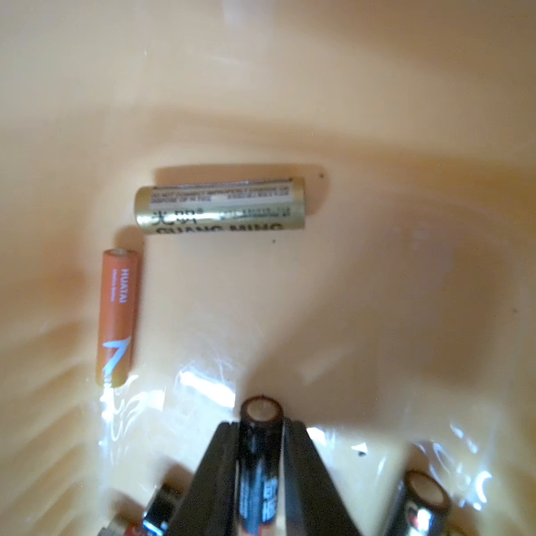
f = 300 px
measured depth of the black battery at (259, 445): 8.3 cm.
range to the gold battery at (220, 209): 7.9 cm.
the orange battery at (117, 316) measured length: 4.5 cm.
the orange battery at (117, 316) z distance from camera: 9.5 cm.
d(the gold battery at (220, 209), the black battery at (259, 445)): 6.1 cm.
